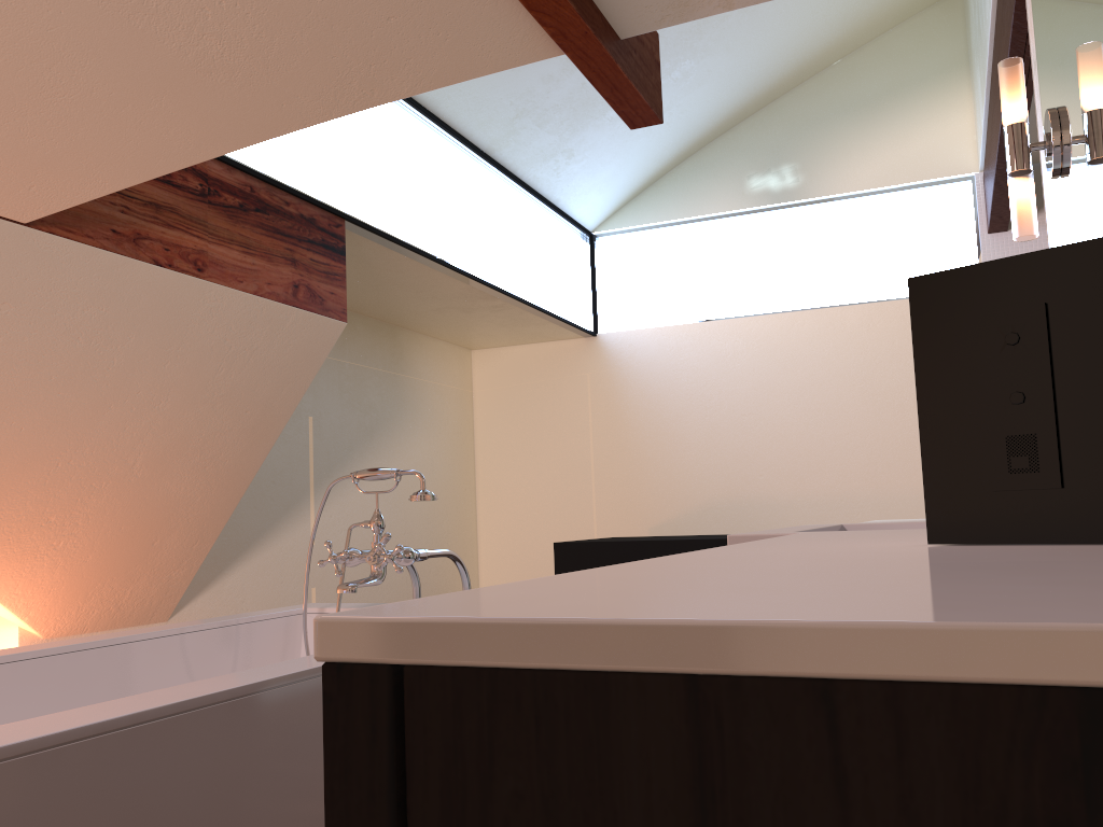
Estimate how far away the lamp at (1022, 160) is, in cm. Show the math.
Endpoints: (1020, 58), (1036, 238)
Real size ≈ 32.5 cm
Size in pixels = √((1036 - 1020)² + (238 - 58)²) = 181 px
Focal length ≈ 950 px
Distance from the camera = focal length × real size / size in pixels = 950 × 32.5 / 181 = 170.6 cm
